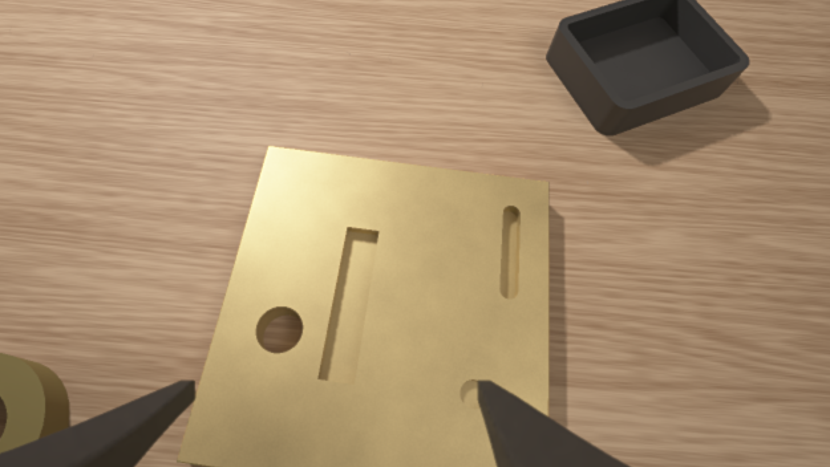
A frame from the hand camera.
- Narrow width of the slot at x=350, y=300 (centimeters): 1.7
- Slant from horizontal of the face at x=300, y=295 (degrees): 0
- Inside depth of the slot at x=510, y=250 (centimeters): 0.7
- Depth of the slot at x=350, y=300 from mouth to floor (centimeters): 0.6
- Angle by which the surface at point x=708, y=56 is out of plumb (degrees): 1
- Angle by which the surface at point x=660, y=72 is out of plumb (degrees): 90
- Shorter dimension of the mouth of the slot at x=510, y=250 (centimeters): 0.9
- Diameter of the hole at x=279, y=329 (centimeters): 2.2
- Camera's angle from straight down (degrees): 24
